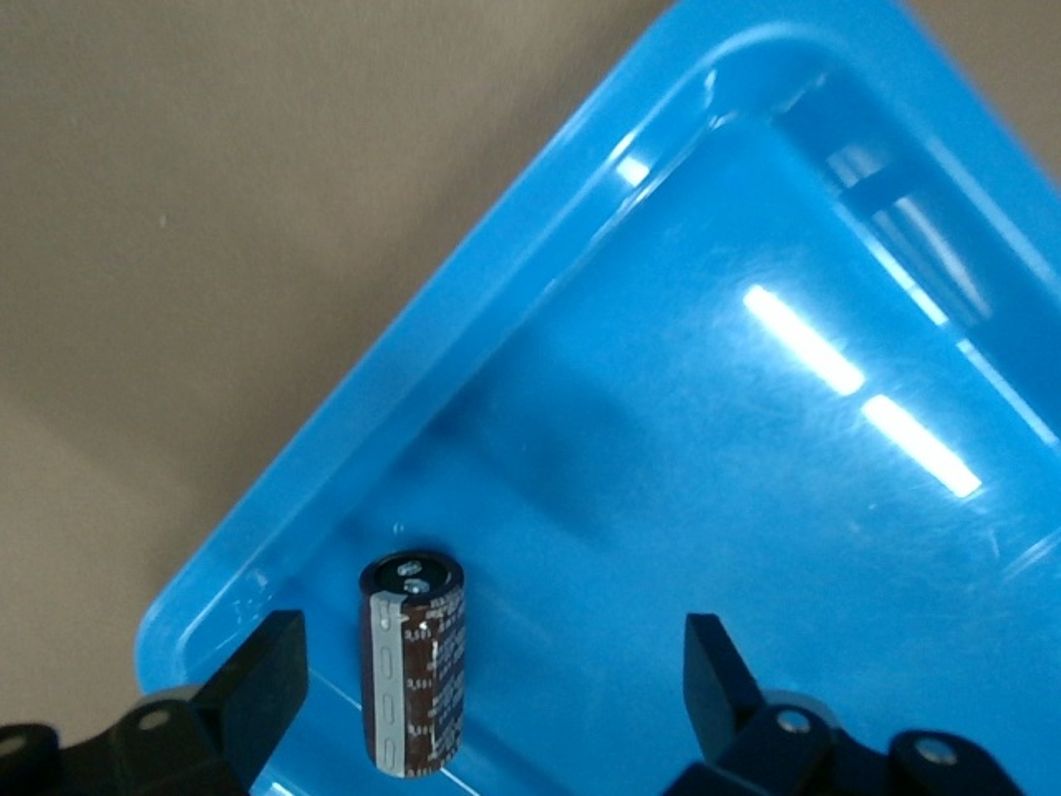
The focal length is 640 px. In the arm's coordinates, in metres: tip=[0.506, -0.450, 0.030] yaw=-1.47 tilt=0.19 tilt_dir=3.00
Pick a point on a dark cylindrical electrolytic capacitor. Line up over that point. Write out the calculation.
Dark cylindrical electrolytic capacitor: pixel (415, 662)
Spot straight below the gripper: (508, 572)
Gap right in the image ≈ -0.023 m
Gap up in the image ≈ -0.013 m
Image right, in the arm's axes = (cos(yaw), sin(yaw)) = (cos(-1.47), sin(-1.47)) = (0.101, -0.995)
Image up, in the arm's axes = (-sin(yaw), cos(yaw)) = (0.995, 0.101)
Move = gap right × image right + gap up × image up = -0.023 × (0.101, -0.995) + (-0.013) × (0.995, 0.101) = (-0.015, 0.022) m
Goal = tip + move = (0.506, -0.450) + (-0.015, 0.022) = (0.491, -0.428) m
Length of the move = √((-0.015)² + 0.022²) = 0.027 m
Lined up before moving (within 0.02 m)? 0.027 ≥ 0.02, so no
